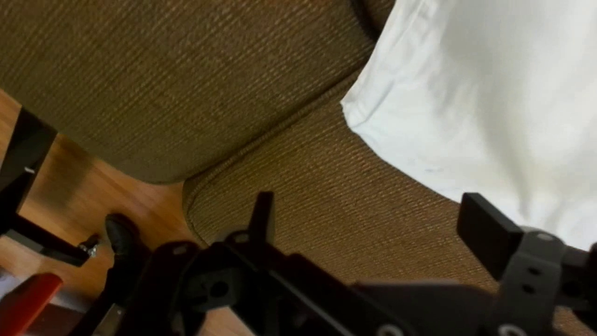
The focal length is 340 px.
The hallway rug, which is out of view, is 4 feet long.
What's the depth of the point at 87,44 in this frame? 23.8 centimeters
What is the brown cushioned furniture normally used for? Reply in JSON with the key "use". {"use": "sitting on"}
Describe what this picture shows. A black gripper is held over brown woven upholstery with a white cloth lying on it, and a wooden floor shows at the left.
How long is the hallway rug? The hallway rug is 4 feet long.
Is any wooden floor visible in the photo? Yes, on the left.
